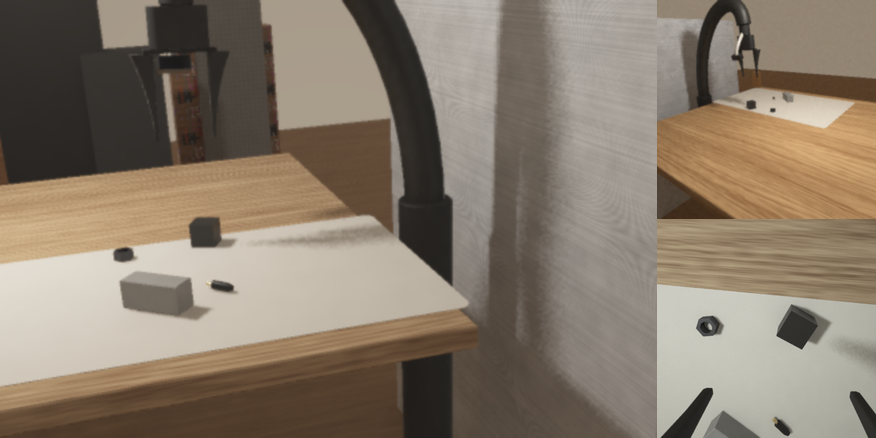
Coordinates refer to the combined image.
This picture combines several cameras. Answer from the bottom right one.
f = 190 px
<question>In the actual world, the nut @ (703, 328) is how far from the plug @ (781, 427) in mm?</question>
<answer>206</answer>
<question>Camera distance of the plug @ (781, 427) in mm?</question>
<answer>312</answer>
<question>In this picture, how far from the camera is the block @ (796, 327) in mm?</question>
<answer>223</answer>
